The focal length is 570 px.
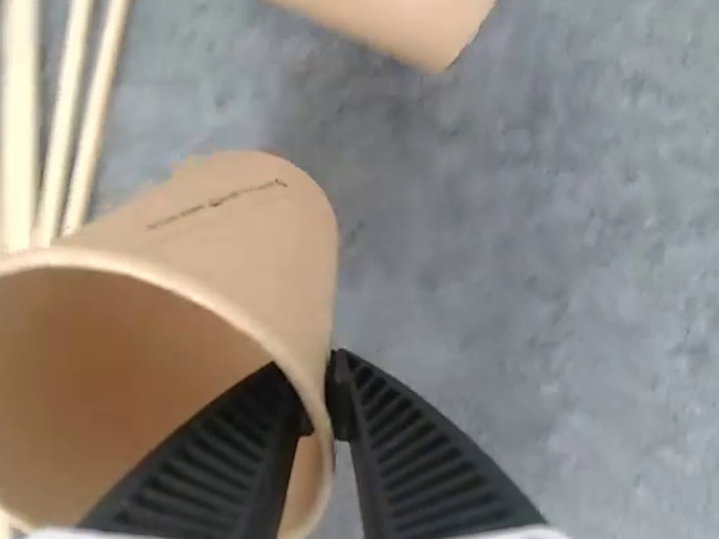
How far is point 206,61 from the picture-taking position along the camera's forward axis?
23.2 centimetres

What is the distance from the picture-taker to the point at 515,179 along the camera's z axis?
244 millimetres

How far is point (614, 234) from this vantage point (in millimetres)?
249

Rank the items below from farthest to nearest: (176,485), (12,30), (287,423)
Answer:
(12,30) > (287,423) > (176,485)

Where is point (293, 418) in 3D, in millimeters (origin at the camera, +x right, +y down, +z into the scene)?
(-13, 29, 113)

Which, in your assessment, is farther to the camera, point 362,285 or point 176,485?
point 362,285

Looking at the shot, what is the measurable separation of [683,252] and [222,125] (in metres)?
0.205

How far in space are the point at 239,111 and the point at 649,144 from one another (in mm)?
176

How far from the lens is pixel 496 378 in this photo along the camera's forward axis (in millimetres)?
247

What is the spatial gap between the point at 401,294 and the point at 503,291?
4.4 centimetres

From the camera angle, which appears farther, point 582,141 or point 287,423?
point 582,141

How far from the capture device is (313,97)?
236mm

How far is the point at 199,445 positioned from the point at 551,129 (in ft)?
0.668

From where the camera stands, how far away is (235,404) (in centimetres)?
11.0

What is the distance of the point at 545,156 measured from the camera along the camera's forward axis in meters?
0.245

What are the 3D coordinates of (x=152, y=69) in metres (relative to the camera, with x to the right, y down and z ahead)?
(-0.082, -0.079, 0.230)

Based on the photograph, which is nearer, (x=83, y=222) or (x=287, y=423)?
(x=287, y=423)

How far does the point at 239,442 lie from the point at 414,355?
15.0cm

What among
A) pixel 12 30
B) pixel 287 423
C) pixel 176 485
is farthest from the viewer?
pixel 12 30

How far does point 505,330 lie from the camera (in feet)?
0.808

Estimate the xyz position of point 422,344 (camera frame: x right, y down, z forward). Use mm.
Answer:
(27, 32, 243)

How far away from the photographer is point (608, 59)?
247 millimetres

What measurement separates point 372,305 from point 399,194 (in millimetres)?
48
